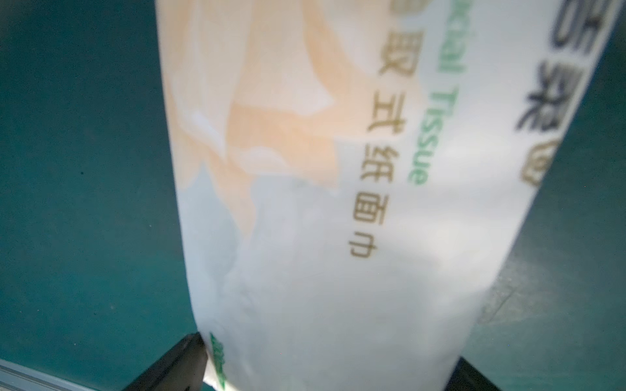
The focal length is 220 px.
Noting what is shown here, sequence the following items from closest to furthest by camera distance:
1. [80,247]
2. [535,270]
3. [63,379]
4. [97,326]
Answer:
[535,270], [80,247], [97,326], [63,379]

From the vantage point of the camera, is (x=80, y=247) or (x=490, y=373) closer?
(x=490, y=373)

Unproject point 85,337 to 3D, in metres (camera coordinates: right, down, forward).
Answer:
(-0.196, 0.108, 0.190)

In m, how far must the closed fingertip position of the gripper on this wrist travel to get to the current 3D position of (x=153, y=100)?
0.13

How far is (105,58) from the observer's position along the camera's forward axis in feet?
0.35

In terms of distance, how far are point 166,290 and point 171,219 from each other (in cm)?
5.2

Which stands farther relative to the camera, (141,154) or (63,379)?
(63,379)

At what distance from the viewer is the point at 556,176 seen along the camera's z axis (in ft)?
0.27

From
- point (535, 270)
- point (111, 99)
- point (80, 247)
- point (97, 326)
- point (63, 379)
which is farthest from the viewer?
point (63, 379)

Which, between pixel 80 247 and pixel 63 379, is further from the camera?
pixel 63 379

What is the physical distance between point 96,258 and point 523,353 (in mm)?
259

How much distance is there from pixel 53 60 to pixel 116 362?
0.711ft

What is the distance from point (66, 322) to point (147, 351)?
0.09 m

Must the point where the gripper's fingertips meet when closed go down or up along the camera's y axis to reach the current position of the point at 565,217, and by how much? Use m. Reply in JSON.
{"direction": "up", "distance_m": 0.046}

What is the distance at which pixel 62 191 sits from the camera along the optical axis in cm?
14.2

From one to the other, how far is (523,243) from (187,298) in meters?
0.18

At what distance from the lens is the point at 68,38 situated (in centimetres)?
10.9

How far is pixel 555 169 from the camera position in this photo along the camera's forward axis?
80 mm

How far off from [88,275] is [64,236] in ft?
0.10

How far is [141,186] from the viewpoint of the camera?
0.13 m

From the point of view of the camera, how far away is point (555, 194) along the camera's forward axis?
83mm

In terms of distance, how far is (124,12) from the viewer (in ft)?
0.32

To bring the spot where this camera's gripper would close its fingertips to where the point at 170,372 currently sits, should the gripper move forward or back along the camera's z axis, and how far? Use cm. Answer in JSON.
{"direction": "back", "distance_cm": 2.6}

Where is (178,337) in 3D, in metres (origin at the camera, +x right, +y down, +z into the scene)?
(-0.096, 0.091, 0.160)

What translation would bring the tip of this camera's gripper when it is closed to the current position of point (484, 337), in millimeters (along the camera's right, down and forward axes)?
(85, 10, 11)

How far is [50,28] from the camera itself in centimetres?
10.9

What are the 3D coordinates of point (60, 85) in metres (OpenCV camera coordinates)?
(-0.135, -0.061, 0.118)
